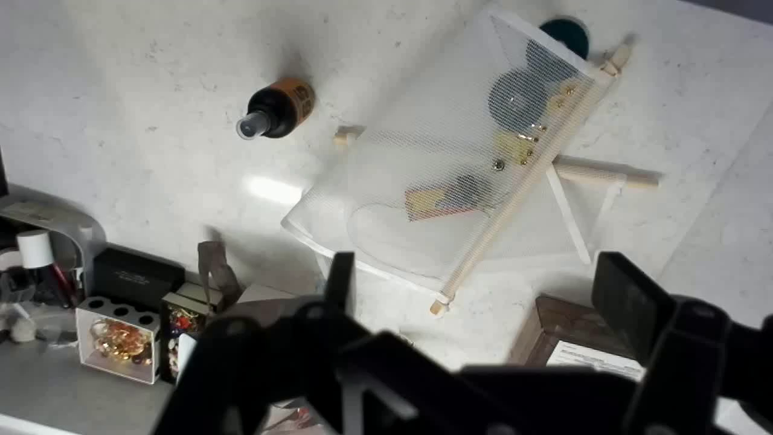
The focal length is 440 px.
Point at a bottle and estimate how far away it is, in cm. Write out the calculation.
Position in the image: (280, 104)
Endpoints: (263, 88), (286, 134)
Size in the image = √((286 - 263)² + (134 - 88)²) = 51 px
True size ≈ 4.7 cm
Distance = focal length × true size / size in the image = 440 × 4.7 / 51 = 40.5 cm
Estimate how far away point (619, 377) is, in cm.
9.5
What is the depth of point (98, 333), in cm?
61.8
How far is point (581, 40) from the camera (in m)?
0.424
